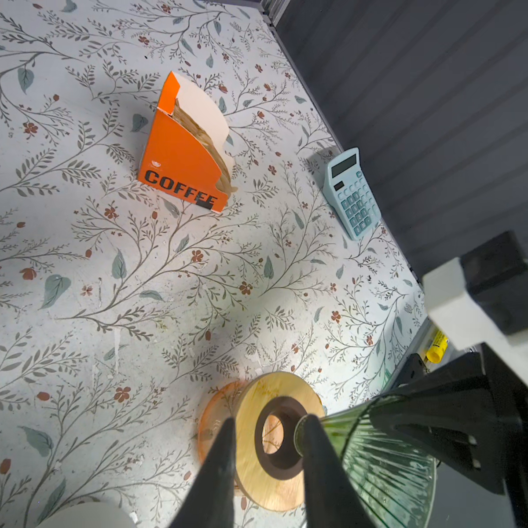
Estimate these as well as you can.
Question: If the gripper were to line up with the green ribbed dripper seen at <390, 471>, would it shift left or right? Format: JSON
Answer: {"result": "right"}

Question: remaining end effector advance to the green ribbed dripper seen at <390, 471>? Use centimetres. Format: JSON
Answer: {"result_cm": 7.1}

